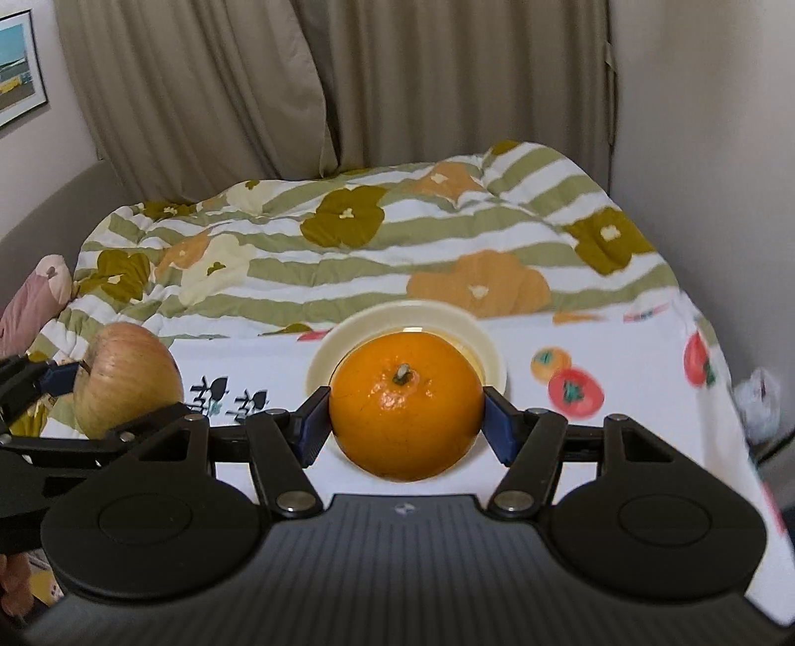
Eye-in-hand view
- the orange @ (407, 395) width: 0.05 m
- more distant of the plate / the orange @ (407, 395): the plate
